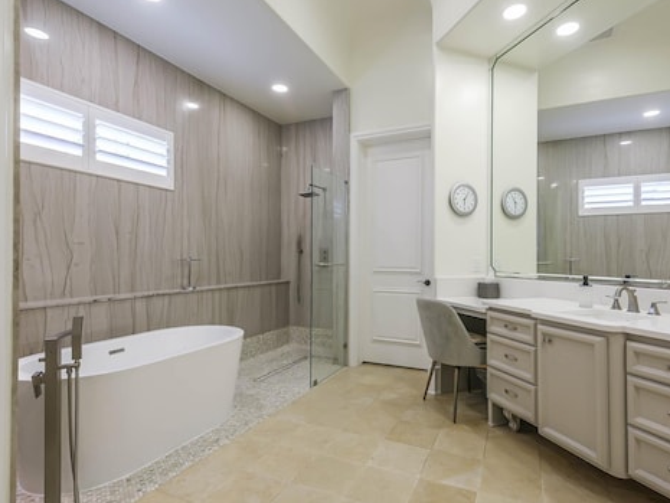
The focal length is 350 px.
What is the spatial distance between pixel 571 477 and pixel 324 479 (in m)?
1.28

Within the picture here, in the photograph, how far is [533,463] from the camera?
1796 millimetres

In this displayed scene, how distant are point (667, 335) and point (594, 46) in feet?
6.83

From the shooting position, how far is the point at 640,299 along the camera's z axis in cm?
179

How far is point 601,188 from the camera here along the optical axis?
2.09m

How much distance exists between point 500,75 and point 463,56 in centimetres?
37

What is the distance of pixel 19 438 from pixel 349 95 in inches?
140

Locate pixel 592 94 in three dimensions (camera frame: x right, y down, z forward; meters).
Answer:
(1.81, -1.10, 2.23)

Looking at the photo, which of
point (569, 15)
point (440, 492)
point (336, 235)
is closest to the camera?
point (440, 492)

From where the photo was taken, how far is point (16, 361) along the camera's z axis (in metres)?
1.27

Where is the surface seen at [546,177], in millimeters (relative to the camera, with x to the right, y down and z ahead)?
(1647, -564, 2491)

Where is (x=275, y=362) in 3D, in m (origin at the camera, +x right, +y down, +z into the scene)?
(-0.61, 1.23, 3.89)

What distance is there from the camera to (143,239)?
311cm

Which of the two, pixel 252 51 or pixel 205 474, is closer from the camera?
pixel 205 474

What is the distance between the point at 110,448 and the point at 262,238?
2.76 metres

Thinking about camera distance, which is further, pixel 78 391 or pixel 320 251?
pixel 320 251

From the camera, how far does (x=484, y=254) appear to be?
9.67 feet

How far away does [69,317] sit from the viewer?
103 inches

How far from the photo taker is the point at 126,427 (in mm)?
1947

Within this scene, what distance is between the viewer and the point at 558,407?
168 centimetres

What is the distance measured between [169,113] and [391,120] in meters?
2.04

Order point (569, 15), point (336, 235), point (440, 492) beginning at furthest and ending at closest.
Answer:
1. point (336, 235)
2. point (569, 15)
3. point (440, 492)

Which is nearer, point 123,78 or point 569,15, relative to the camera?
point 569,15
